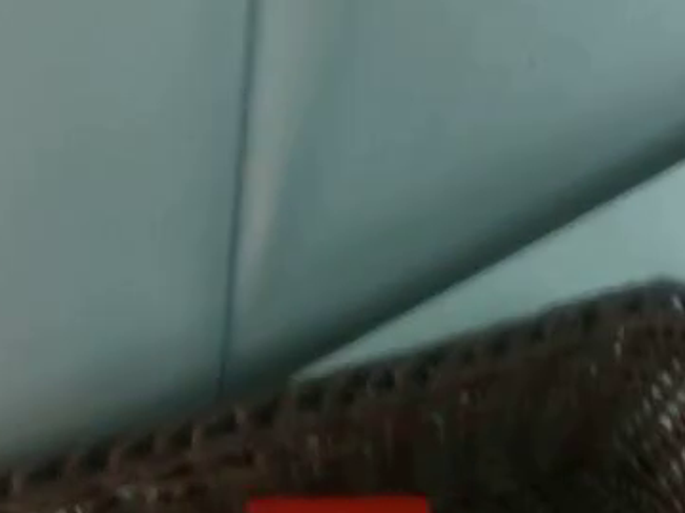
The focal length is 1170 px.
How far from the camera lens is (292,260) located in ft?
1.273

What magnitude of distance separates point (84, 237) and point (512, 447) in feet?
0.488

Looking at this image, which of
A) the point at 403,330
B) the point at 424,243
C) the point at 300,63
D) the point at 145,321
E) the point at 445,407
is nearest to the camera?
the point at 300,63

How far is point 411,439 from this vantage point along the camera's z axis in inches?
13.27

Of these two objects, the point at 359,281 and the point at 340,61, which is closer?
the point at 340,61

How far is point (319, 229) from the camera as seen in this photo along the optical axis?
1.251 ft

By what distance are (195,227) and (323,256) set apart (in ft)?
0.259

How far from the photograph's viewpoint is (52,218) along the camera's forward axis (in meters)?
0.283

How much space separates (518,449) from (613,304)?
0.182 feet

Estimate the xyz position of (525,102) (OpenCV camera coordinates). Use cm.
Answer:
(6.2, -5.2, 39.9)

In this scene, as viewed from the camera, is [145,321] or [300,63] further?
[145,321]

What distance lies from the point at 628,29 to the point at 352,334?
158 millimetres

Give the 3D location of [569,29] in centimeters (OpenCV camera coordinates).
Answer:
(7.2, -7.1, 37.3)

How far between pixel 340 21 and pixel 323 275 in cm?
14.0

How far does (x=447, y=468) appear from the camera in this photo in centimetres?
35.3

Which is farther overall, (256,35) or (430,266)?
(430,266)

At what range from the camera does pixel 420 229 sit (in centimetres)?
43.5

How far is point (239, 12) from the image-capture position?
0.261m

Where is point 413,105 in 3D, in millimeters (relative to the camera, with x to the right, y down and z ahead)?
(21, -45, 350)

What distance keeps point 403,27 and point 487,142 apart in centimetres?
10.8

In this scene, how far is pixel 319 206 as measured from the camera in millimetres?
367

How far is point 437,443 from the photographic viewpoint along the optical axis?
0.343m

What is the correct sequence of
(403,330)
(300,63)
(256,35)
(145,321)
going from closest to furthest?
(256,35) → (300,63) → (145,321) → (403,330)
